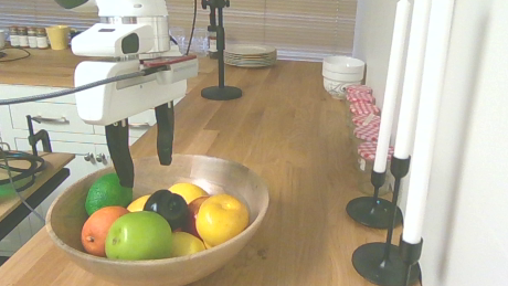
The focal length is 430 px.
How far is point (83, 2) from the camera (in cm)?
55.9
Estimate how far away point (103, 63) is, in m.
0.50
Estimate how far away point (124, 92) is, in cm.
53.6
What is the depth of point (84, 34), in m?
0.52
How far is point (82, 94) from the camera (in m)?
0.50
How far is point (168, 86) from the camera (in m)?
0.63
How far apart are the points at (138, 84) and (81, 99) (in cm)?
7.8
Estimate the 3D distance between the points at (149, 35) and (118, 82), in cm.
6.9
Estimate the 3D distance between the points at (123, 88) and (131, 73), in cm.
2.8
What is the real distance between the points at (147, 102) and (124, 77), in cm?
5.5
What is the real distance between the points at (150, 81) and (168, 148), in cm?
11.8
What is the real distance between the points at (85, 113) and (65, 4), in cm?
17.0
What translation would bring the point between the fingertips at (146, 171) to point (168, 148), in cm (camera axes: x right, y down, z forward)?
2.3, -3.1, 3.2
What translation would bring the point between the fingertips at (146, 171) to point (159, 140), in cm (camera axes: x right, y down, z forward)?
1.0, -4.2, 3.0
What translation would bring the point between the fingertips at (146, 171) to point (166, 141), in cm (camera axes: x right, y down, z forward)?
2.1, -4.1, 2.7
